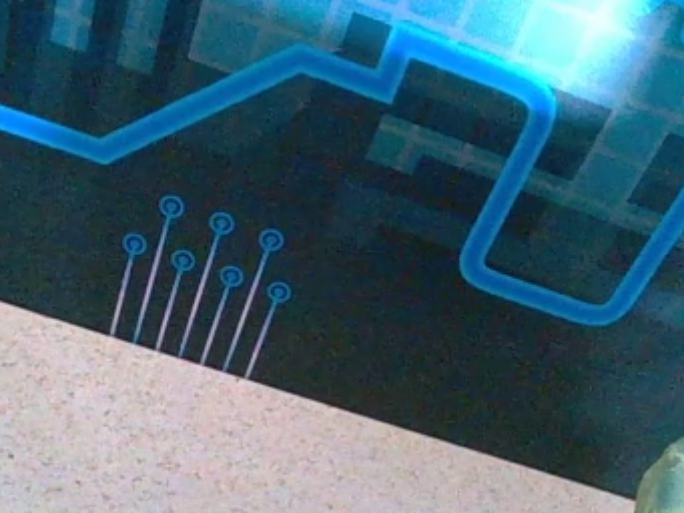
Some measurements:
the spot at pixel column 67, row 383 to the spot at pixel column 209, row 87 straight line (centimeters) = 22.9
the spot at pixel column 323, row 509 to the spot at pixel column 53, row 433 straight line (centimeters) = 18.8
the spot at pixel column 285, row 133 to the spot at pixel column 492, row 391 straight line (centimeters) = 26.0
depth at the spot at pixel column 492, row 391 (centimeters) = 61.2
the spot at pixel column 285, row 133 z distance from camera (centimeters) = 51.8
